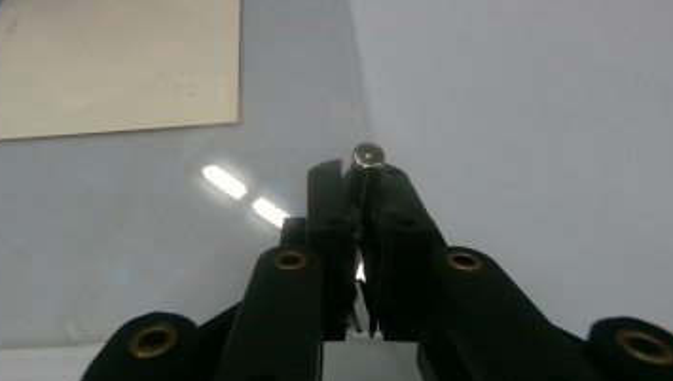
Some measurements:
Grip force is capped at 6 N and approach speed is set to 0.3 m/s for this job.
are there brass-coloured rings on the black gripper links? Yes, there are.
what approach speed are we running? The approach speed is set to 0.3 m/s.
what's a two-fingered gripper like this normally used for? It's used to grasp, hold and move objects.
Quick one: depth of the surface at (200,122), in m? 0.17
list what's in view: black gripper, small shiny metal piece, cream panel, pale work surface
